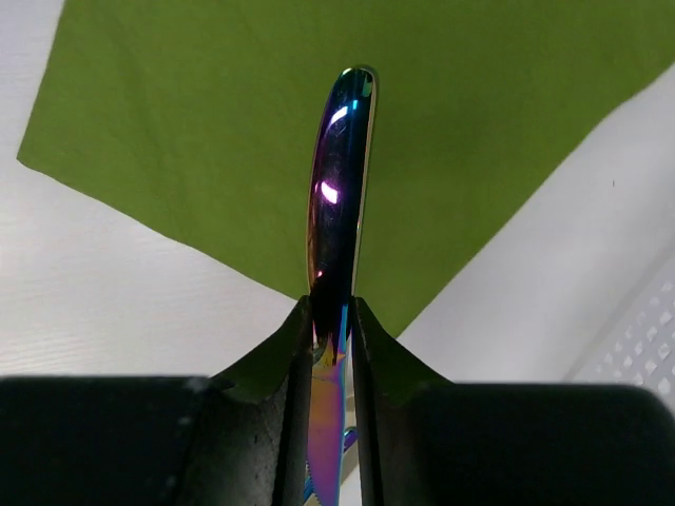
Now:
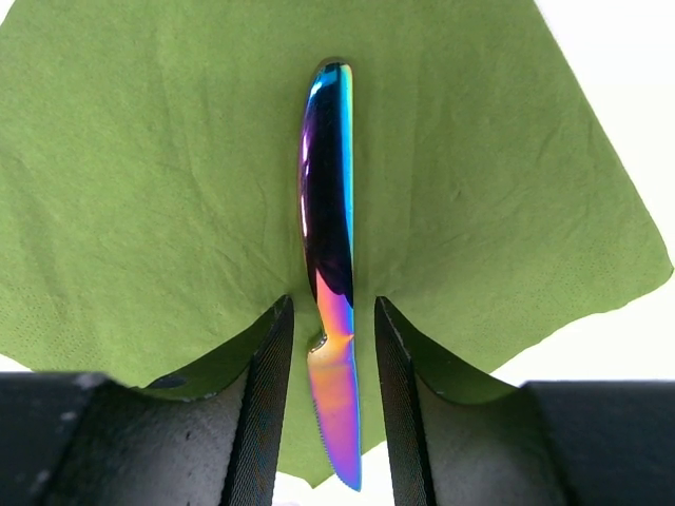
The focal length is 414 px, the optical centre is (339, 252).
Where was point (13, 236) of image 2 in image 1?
[119, 91]
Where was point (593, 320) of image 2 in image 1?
[624, 115]
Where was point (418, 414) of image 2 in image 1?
on the gripper
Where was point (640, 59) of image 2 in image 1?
out of view
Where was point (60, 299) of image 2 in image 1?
[157, 149]
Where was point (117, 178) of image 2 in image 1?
[186, 22]
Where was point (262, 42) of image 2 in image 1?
out of view
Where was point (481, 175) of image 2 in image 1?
out of view
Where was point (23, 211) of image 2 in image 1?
[124, 65]
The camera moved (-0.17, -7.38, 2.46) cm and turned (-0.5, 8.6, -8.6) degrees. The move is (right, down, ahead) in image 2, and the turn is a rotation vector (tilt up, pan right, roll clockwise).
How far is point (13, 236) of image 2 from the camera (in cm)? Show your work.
Match in image 1: (119, 91)
Lens distortion: small
With the camera's turn undone = (119, 91) rotated by (0.5, -8.6, 8.6) degrees = (62, 32)
Parallax in y = 32 - 236 = -204 px
Pixels from centre = 32 - 252 = -220 px
Depth = (focal length * move down - pixels from centre * move ahead) / parallax = (414 * (-7.38) - (-220) * 2.46) / (-204) = (-3055.32 - (-541.2)) / (-204) = -2514.12 / (-204) = 12.3 cm
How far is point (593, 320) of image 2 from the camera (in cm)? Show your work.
Match in image 1: (624, 115)
Lens distortion: small
With the camera's turn undone = (624, 115) rotated by (0.5, -8.6, 8.6) degrees = (557, 159)
Parallax in y = 159 - 320 = -161 px
Pixels from centre = 159 - 252 = -93 px
Depth = (focal length * move down - pixels from centre * move ahead) / parallax = (414 * (-7.38) - (-93) * 2.46) / (-161) = (-3055.32 - (-228.78)) / (-161) = -2826.54 / (-161) = 17.6 cm
